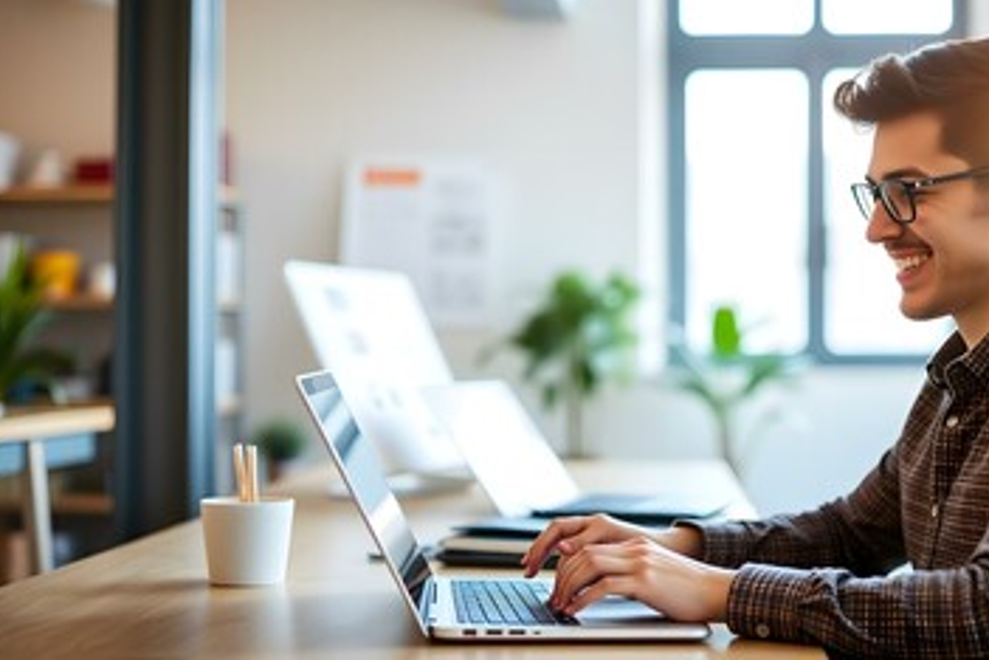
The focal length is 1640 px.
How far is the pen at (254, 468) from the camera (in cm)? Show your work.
Opposite edges: (250, 444), (257, 500)
Actual size across the line of sight ~ 5.8 cm
Size in the image = sqrt((257 - 250)**2 + (500 - 444)**2) = 56 px
Depth = focal length * actual size / size in the image = 1640 * 5.8 / 56 = 169.9 cm
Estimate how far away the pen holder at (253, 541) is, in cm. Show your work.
Opposite edges: (202, 534), (292, 534)
Actual size across the line of sight ~ 8.9 cm
Size in the image = 292 - 202 = 90 px
Depth = focal length * actual size / size in the image = 1640 * 8.9 / 90 = 162.2 cm
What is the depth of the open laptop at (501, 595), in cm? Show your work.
Opposite edges: (298, 374), (693, 640)
Actual size across the line of sight ~ 41.9 cm
Size in the image = sqrt((693 - 298)**2 + (640 - 374)**2) = 476 px
Depth = focal length * actual size / size in the image = 1640 * 41.9 / 476 = 144.4 cm
